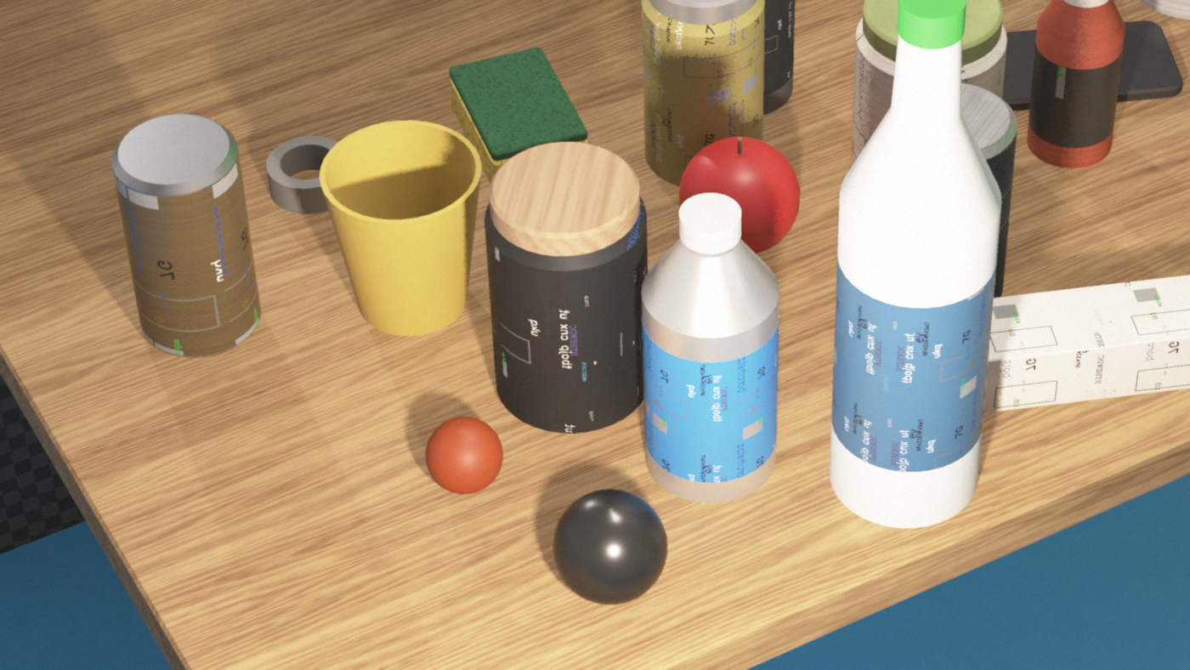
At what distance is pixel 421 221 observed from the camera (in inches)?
60.13

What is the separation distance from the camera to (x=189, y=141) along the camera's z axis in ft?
5.03

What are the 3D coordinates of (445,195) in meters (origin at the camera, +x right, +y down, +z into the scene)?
(-0.082, -0.076, 1.604)

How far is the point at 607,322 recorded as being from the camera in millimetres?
1483

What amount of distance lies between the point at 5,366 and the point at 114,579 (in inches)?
41.12

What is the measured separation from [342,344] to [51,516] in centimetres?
112.5

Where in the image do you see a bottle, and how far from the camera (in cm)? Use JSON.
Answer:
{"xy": [710, 359], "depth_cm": 142.9}

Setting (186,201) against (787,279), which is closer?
(186,201)

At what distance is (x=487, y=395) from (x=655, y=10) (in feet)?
0.77

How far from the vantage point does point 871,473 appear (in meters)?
1.46

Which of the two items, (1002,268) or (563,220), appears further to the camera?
(1002,268)

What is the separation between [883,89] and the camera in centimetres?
162.0

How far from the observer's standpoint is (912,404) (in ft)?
4.67

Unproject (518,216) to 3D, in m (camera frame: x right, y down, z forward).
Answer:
(-0.038, -0.059, 1.454)

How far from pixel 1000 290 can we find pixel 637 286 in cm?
22.5

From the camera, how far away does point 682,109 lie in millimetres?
1636

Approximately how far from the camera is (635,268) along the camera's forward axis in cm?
147.8
